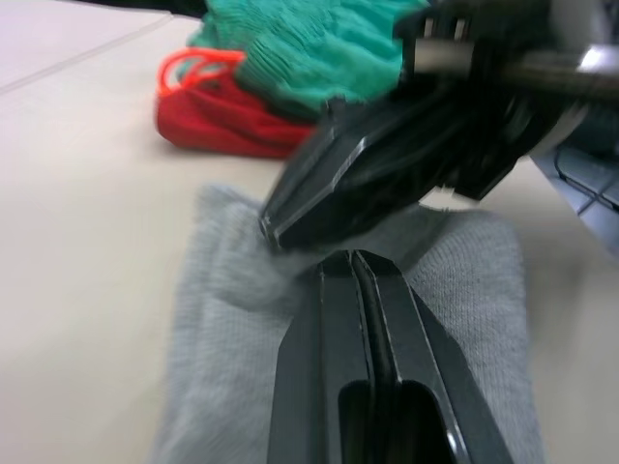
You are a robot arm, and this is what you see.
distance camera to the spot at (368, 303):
0.071 m.
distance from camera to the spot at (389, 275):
0.077 m.
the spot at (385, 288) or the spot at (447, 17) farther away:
The spot at (447, 17).
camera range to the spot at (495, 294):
0.093 m.
